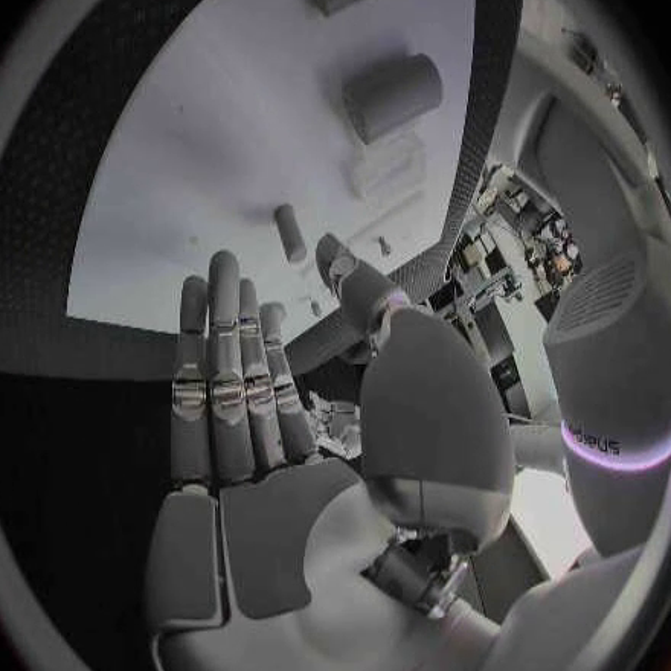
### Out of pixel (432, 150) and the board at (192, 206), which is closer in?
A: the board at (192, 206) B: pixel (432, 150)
A

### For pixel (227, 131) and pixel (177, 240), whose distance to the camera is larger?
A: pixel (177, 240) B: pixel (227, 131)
A

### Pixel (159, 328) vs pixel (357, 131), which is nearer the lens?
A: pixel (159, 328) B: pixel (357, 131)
B

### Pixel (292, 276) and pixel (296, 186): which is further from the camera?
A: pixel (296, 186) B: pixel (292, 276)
B

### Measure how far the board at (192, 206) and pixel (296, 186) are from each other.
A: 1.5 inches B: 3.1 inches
B

